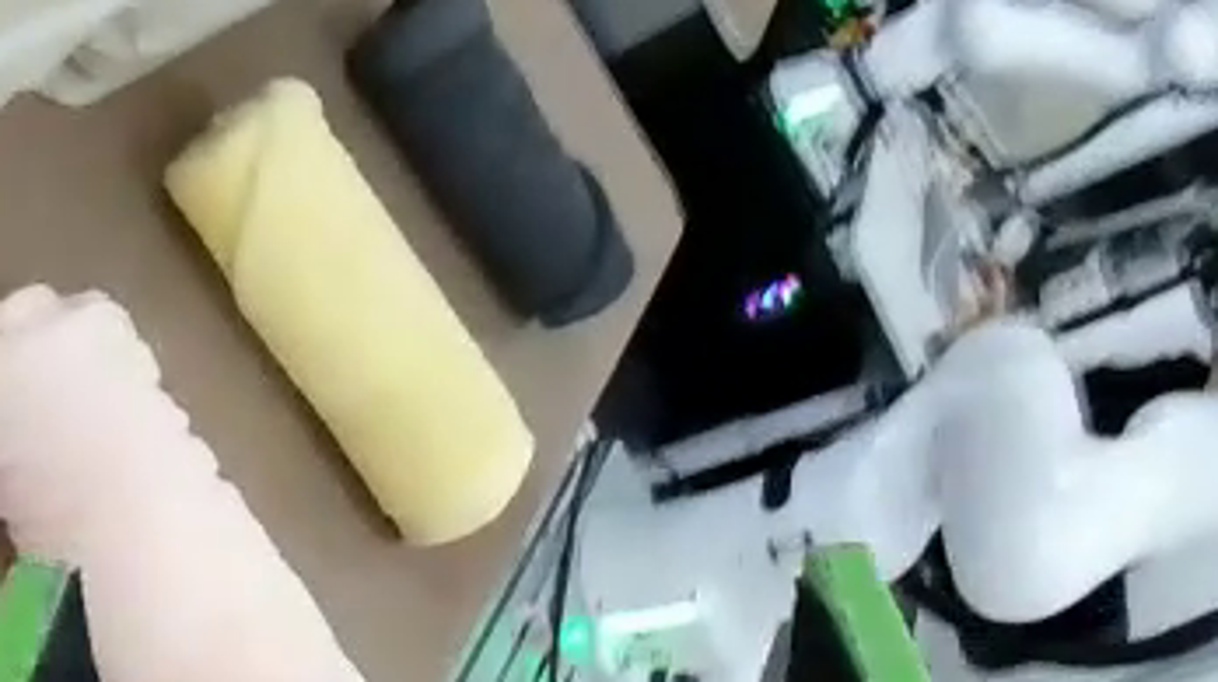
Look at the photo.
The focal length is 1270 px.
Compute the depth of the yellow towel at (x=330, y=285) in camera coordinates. The depth is 20.8 inches.
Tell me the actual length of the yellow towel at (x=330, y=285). Looks like 8.3 inches.
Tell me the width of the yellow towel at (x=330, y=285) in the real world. I'd put it at 2.9 inches.
